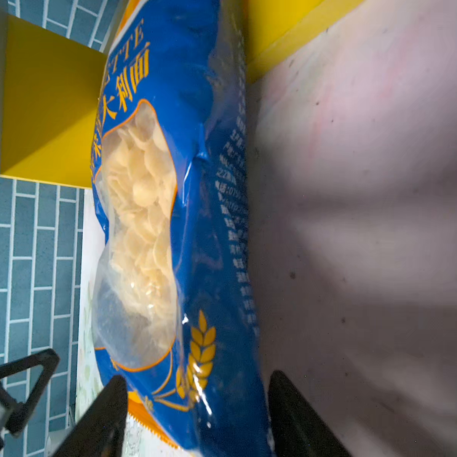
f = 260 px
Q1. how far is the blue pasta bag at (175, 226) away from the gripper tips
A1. 5.4 cm

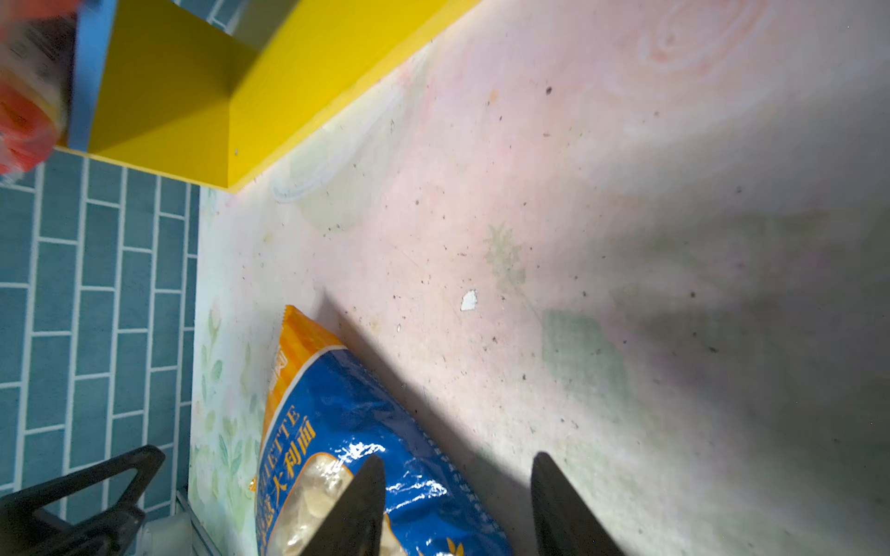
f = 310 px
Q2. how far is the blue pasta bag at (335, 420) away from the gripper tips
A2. 9.9 cm

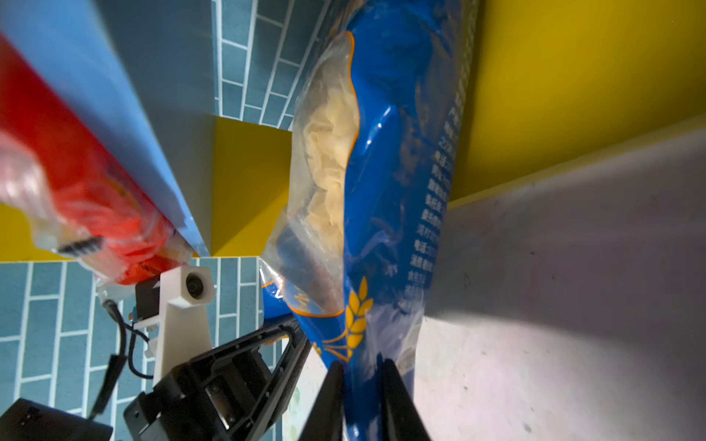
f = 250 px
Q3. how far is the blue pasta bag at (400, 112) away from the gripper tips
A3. 9.1 cm

